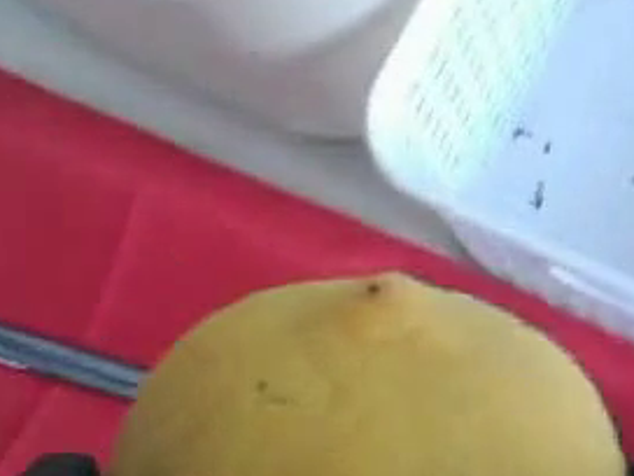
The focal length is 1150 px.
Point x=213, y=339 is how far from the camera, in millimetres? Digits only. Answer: 117
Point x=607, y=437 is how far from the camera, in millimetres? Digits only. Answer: 112
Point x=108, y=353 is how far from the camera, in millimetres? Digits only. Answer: 331
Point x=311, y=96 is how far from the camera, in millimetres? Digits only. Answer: 301
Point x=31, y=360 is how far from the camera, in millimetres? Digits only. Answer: 336
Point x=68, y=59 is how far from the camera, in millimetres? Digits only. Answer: 364
